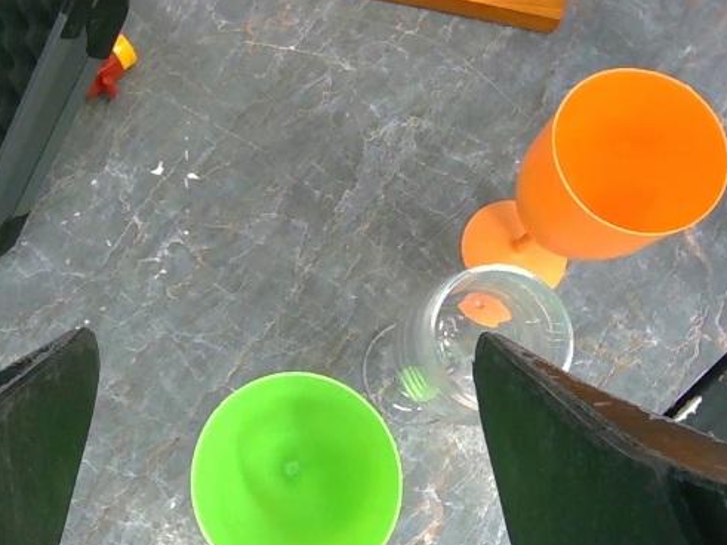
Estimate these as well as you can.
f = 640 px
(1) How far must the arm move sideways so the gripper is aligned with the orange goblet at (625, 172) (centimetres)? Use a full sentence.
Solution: The left/right displacement of the orange goblet at (625, 172) relative to the tool tip is 17.8 centimetres to the right.
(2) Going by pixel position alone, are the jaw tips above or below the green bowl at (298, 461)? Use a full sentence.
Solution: The jaw tips appear above the green bowl at (298, 461) in the 2D image.
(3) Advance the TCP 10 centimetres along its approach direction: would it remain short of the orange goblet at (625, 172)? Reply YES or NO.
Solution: YES.
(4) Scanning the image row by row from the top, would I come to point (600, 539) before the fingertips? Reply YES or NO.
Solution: NO.
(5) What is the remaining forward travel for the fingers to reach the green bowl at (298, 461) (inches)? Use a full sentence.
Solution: To be level with the green bowl at (298, 461), the gripper must still advance 2.4 inches.
